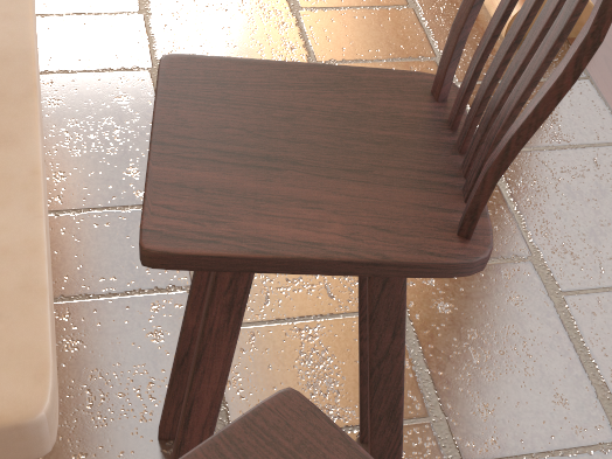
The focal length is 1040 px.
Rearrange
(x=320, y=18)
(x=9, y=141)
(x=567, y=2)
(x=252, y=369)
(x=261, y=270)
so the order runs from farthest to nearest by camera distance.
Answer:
(x=320, y=18), (x=252, y=369), (x=261, y=270), (x=567, y=2), (x=9, y=141)

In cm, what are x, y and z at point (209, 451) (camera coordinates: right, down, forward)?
(-9, 22, 100)

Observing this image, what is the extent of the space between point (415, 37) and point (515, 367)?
4.10 ft

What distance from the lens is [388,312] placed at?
1.39m

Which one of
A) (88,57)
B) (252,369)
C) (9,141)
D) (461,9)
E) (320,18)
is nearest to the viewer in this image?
(9,141)

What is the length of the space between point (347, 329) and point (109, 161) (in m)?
0.76

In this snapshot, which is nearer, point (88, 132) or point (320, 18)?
point (88, 132)

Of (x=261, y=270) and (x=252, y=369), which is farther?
(x=252, y=369)

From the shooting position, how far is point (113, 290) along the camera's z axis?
2284 millimetres

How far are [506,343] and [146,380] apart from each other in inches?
31.0

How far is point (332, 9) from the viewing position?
10.4 ft

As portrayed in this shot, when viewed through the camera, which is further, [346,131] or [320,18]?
[320,18]

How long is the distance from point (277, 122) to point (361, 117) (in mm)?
115

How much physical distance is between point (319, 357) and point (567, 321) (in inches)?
23.1

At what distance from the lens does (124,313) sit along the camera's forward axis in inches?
88.1

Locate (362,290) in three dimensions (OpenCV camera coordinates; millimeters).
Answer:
(92, 99, 1679)

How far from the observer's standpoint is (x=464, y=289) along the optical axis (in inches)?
93.7

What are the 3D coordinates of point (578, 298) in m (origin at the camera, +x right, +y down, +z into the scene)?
(0.64, 0.16, 2.39)

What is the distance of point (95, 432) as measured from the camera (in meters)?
2.01

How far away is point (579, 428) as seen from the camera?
212 cm

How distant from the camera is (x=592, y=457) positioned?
6.78 ft

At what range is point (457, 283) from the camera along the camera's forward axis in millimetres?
2391

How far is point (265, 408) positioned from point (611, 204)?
1.82m
